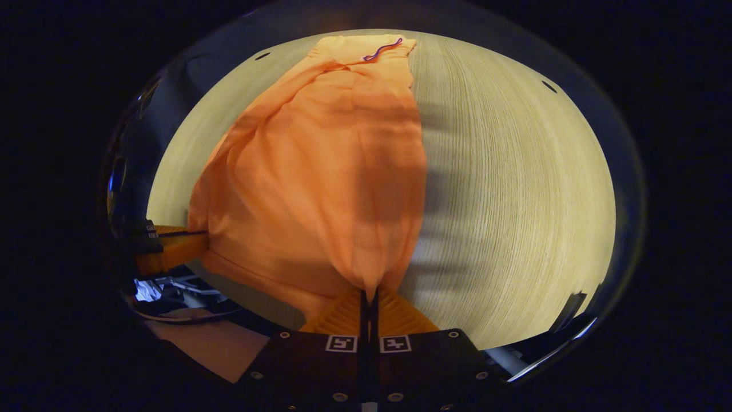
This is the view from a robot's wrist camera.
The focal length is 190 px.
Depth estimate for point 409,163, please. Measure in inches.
Around 6.0 inches.
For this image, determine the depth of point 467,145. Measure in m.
Point 467,145 sits about 0.153 meters away.
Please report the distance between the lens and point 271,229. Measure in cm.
Roughly 17.1 centimeters.
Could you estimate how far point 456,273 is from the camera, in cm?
14.1 centimeters or so.
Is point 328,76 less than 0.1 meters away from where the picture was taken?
No.
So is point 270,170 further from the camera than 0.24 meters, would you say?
No.
